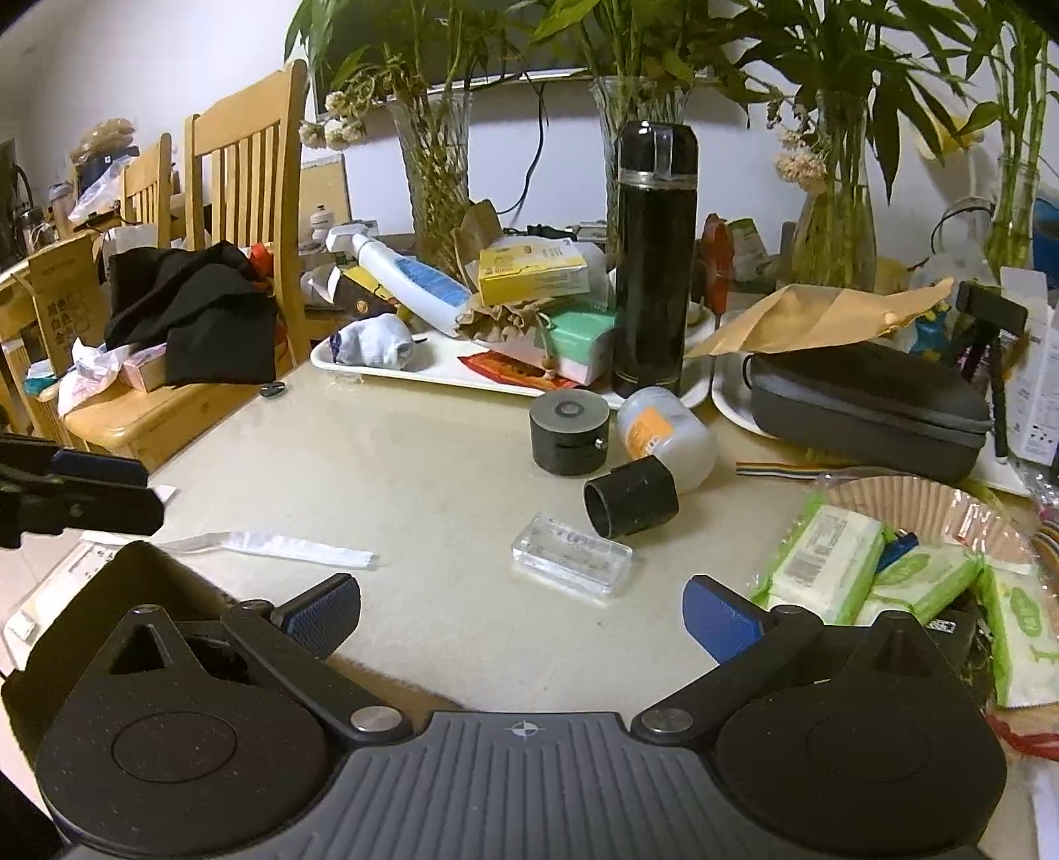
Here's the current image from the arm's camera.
Judging by the image, how wide do you think the small black round cap @ (630, 500) is?
A. 3.1 cm B. 10.6 cm C. 19.8 cm D. 5.7 cm
Answer: D
